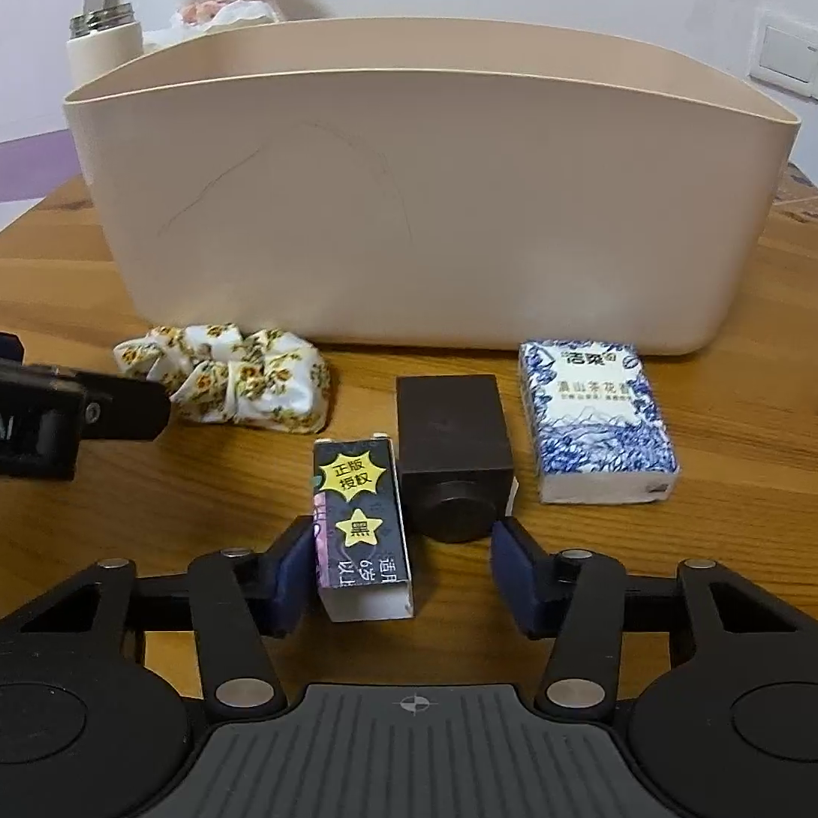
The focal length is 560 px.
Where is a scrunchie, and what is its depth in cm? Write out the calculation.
Location: (269, 379)
Opposite edges: (216, 422), (227, 324)
Span in the image = √((227 - 216)² + (422 - 324)²) = 99 px
Real span ≈ 3.7 cm
Distance from the camera = focal length · real span / span in the image = 560 · 3.7 / 99 = 20.9 cm
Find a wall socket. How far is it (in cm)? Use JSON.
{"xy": [798, 58], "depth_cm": 43.9}
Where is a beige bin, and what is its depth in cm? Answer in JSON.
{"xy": [456, 183], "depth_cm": 16.9}
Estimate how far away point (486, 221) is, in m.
0.180
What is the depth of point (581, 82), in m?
0.140
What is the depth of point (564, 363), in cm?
19.8
